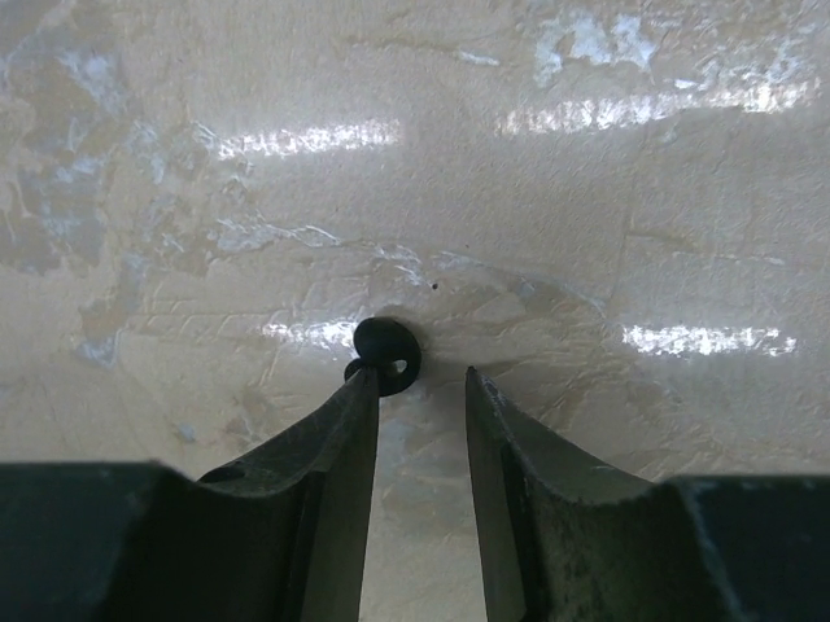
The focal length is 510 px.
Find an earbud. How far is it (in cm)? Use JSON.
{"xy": [387, 347], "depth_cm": 15.8}
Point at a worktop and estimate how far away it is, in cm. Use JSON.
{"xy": [585, 195], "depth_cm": 13.8}
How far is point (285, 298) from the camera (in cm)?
17.0
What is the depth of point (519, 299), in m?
0.150
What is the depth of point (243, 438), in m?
0.189
